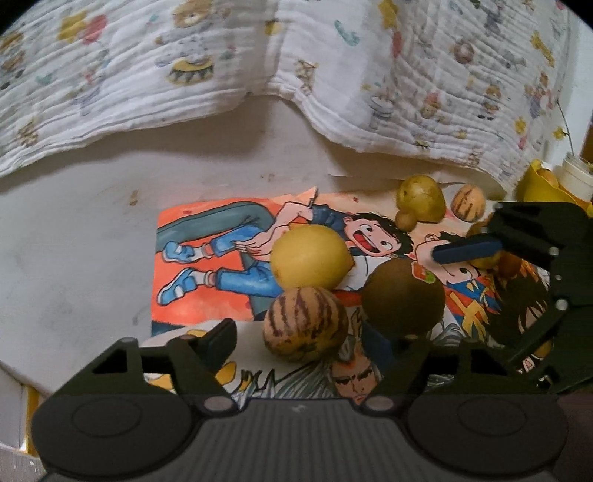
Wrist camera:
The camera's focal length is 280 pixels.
what is distance of the surface at (x=459, y=251) to the camera
(in centimetres)
Roughly 18.3cm from the viewpoint.
Who's closer to the camera, the surface at (x=260, y=227) or the surface at (x=368, y=94)?
The surface at (x=368, y=94), by the look of it.
From the camera, how far is the surface at (x=406, y=352) in centimetres?
The camera is 9.1cm from the surface at (x=406, y=352).
Camera-to-surface at (x=319, y=81) range in centimetres?
17.7cm from the camera.
In the actual world, the surface at (x=260, y=227) is how far from the surface at (x=406, y=352) in centimetres?
Estimated: 20.1cm.
The surface at (x=319, y=81) to the surface at (x=148, y=242), how far in centimetres?
It comes to 24.9cm.
